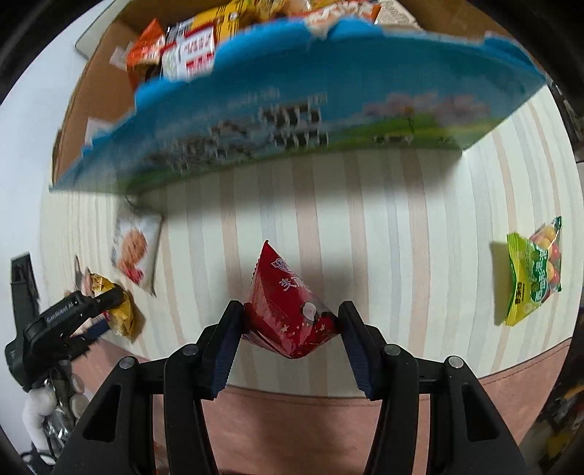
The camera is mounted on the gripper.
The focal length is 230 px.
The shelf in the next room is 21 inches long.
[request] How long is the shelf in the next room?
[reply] 21 inches
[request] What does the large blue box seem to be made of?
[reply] Cardboard
[request] Please estimate how far the blue box at (292,109) lies from the point at (133,248). (Unit: cm) No need to be exact.
[reply] Approx. 19 centimetres.
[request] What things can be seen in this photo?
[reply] Snack packets, a box, a striped surface and black gripper jaws
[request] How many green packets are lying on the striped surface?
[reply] One
